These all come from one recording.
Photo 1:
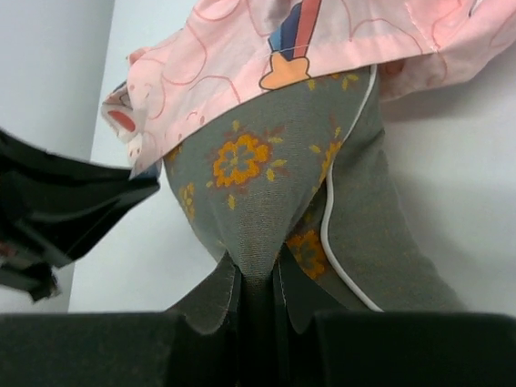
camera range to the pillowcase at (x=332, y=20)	17 centimetres
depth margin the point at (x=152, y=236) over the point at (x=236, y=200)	36 centimetres
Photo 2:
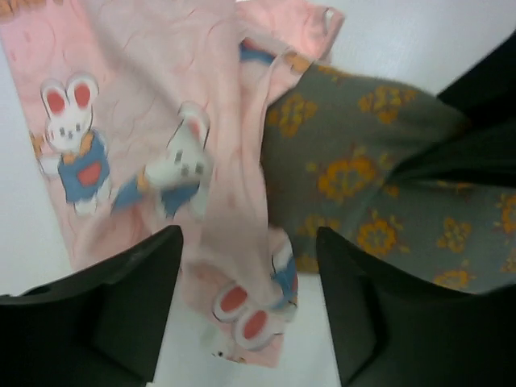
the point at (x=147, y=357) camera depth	11 centimetres
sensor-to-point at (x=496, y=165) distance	11 centimetres
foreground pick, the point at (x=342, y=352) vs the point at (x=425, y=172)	The point at (x=342, y=352)
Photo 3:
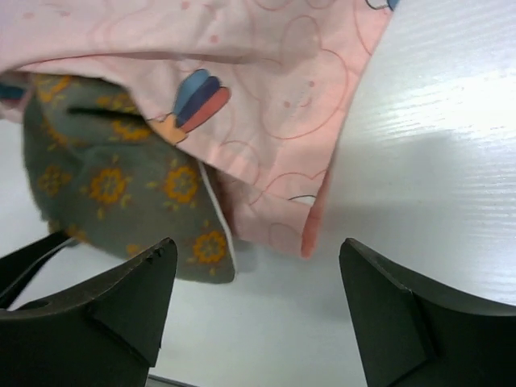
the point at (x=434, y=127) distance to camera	18 centimetres
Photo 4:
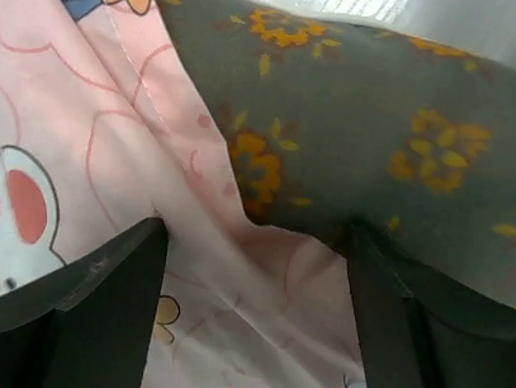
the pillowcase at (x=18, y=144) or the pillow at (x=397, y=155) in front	The pillow
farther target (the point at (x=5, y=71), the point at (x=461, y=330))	The point at (x=5, y=71)
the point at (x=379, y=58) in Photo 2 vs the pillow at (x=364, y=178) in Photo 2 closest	The pillow at (x=364, y=178) in Photo 2
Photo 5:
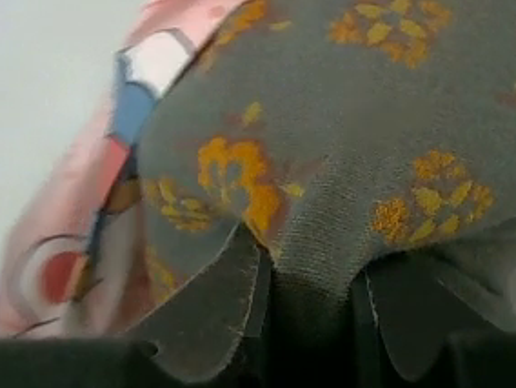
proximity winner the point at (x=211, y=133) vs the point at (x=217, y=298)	The point at (x=217, y=298)
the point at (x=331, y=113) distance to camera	11 centimetres
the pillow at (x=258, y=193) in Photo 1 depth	12 centimetres
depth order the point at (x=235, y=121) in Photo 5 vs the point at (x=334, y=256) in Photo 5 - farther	The point at (x=235, y=121) in Photo 5
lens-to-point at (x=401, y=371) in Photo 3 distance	9 centimetres
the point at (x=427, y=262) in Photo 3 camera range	19 centimetres
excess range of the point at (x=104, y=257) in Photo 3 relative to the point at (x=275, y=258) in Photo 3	9 centimetres
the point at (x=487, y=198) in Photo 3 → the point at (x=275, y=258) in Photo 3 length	14 centimetres
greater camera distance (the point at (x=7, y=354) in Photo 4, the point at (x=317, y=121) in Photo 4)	The point at (x=317, y=121) in Photo 4
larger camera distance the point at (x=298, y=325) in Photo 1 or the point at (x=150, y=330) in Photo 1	The point at (x=298, y=325) in Photo 1
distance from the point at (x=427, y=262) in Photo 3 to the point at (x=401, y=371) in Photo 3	12 centimetres
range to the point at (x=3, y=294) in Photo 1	59 centimetres
